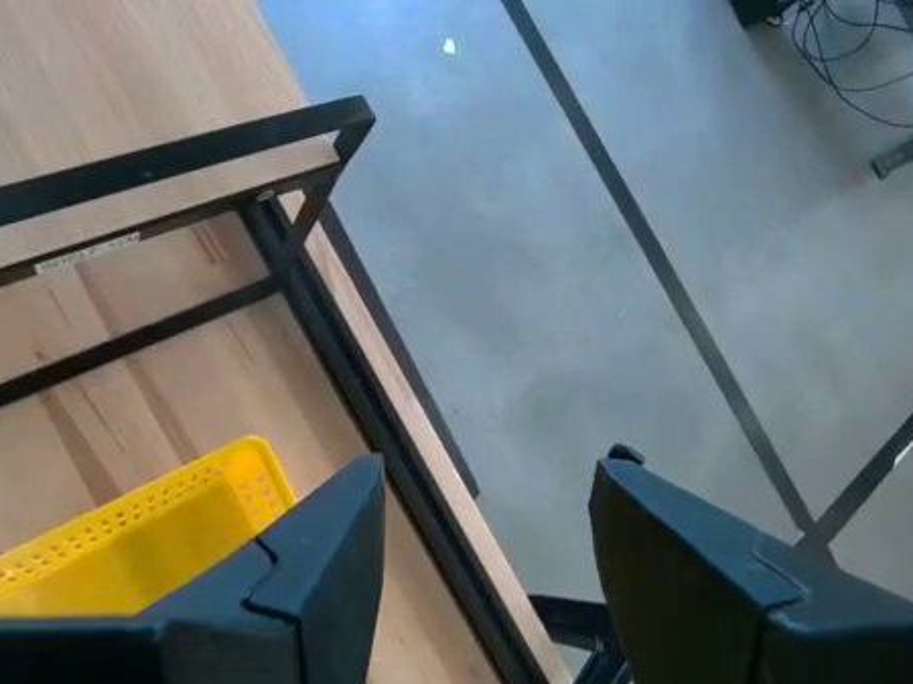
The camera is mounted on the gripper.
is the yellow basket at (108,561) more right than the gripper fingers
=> nope
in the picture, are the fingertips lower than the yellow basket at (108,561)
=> nope
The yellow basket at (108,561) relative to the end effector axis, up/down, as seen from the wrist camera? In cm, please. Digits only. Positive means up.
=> -14.7
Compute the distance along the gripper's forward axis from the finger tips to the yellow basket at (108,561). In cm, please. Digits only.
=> 17.1
